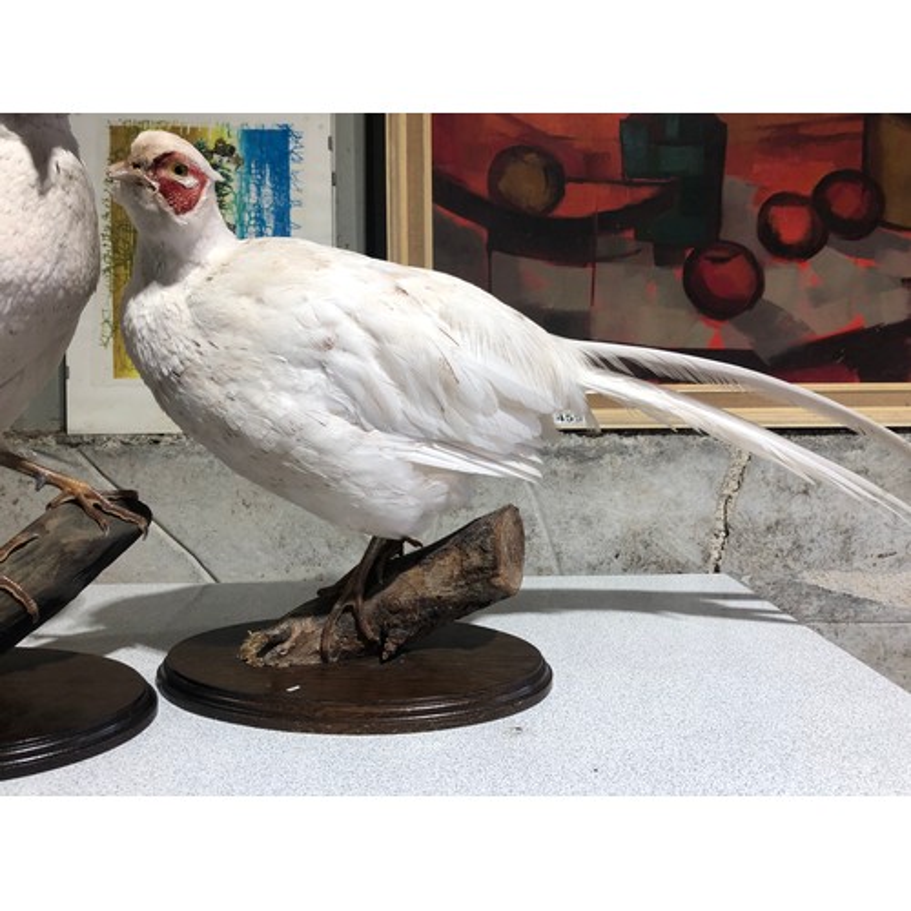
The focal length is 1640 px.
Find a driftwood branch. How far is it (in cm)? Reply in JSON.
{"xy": [405, 598], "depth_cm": 100.8}
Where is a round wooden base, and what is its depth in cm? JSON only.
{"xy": [359, 685], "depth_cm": 97.0}
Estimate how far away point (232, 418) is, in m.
0.945
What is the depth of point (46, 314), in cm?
93.9
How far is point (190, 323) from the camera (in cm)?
95.4
